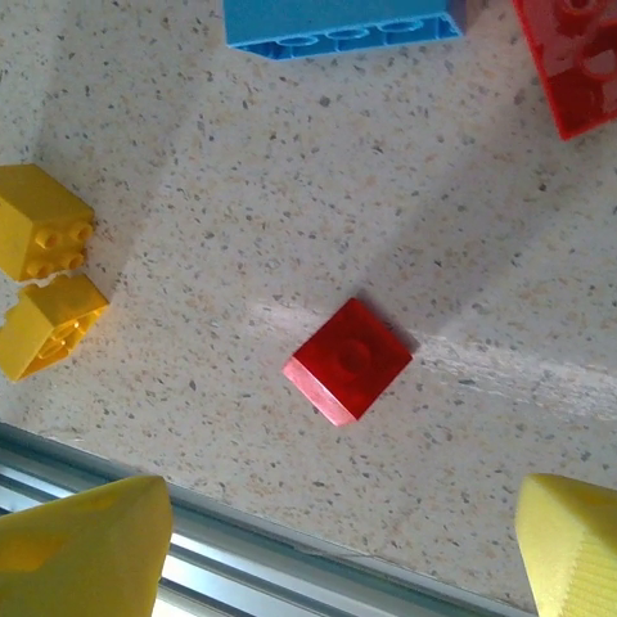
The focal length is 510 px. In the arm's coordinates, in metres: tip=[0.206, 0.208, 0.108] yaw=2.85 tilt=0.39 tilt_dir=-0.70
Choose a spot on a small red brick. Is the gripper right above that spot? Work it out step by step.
Small red brick: pixel (348, 363)
Where the gripper would land: (439, 330)
Offset right in the picture ≈ -0.027 m
Offset up in the picture ≈ -0.008 m
Picture right, in the arm's axes = (cos(yaw), sin(yaw)) = (cos(2.85), sin(2.85)) = (-0.958, 0.287)
Picture up, in the arm's axes = (-sin(yaw), cos(yaw)) = (-0.287, -0.958)
Move = offset right × picture right + offset up × picture up = -0.027 × (-0.958, 0.287) + (-0.008) × (-0.287, -0.958) = (0.028, 0.000) m
New position = tip + move = (0.206, 0.208) + (0.028, 0.000) = (0.234, 0.208) m
Distance to move = √(0.028² + 0.000²) = 0.028 m
Lined up (within 0.02 m)? 0.028 ≥ 0.02, so no
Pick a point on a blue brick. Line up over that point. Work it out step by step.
Blue brick: pixel (277, 28)
Where the gripper would land: (439, 330)
Offset right in the picture ≈ -0.042 m
Offset up in the picture ≈ 0.095 m
Picture right, in the arm's axes = (cos(yaw), sin(yaw)) = (cos(2.85), sin(2.85)) = (-0.958, 0.287)
Picture up, in the arm's axes = (-sin(yaw), cos(yaw)) = (-0.287, -0.958)
Move = offset right × picture right + offset up × picture up = -0.042 × (-0.958, 0.287) + 0.095 × (-0.287, -0.958) = (0.013, -0.103) m
New position = tip + move = (0.206, 0.208) + (0.013, -0.103) = (0.219, 0.105) m
Distance to move = √(0.013² + (-0.103)²) = 0.104 m
Lined up before the move (within 0.02 m)? 0.104 ≥ 0.02, so no
